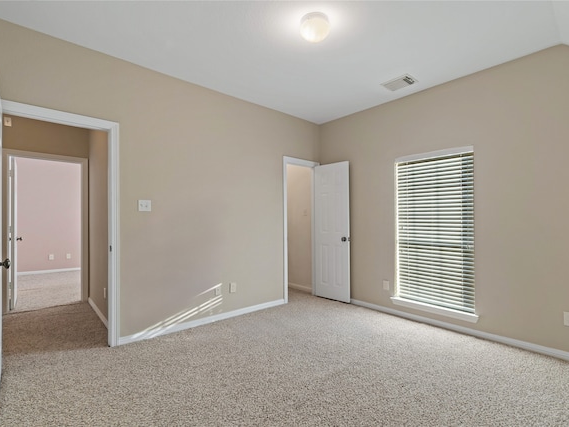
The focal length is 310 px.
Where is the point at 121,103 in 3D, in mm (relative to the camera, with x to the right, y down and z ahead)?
(-1600, -1080, 3112)

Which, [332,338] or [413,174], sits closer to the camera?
[332,338]

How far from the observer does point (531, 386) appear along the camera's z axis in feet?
7.31

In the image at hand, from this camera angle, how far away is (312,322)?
3.66 metres

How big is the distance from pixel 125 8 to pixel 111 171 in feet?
4.61

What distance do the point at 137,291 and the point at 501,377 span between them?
10.7ft

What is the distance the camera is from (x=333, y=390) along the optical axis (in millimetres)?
2194

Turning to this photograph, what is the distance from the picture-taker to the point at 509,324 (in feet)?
9.84

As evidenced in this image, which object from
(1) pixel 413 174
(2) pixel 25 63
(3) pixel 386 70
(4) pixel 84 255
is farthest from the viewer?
(4) pixel 84 255

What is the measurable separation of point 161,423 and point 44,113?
2.58 metres

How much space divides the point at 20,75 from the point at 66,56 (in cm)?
40

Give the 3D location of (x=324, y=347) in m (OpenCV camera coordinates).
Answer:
(0.38, 1.26, 2.94)

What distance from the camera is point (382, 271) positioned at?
413 cm

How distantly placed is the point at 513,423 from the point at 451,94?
3.06 m

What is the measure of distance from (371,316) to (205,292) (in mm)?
2048

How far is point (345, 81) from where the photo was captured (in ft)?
11.4

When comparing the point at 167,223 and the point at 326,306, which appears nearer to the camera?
the point at 167,223

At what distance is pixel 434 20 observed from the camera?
2.38m

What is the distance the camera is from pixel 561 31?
8.10 ft

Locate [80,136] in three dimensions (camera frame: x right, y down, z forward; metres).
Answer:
(-2.99, -1.13, 4.65)

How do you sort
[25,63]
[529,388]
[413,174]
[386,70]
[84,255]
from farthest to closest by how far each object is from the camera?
[84,255] → [413,174] → [386,70] → [25,63] → [529,388]

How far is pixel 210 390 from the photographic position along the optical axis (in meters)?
2.22

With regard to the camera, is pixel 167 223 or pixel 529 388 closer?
pixel 529 388
